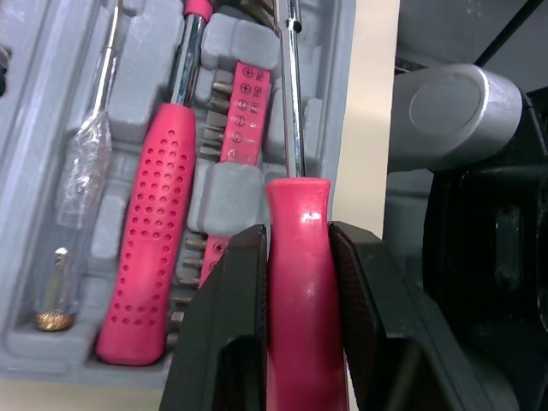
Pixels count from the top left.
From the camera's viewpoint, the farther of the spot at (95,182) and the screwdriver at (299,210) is the spot at (95,182).
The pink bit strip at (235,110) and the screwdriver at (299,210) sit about 7.6 cm from each other.
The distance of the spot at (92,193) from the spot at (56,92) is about 4.3 cm.
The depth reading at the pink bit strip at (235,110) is 14.7 cm.
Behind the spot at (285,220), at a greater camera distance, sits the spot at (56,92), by 4.3 cm.
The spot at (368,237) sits 7.9 cm from the camera.
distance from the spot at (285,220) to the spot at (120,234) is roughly 8.0 cm
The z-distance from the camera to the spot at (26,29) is 13.3 cm.
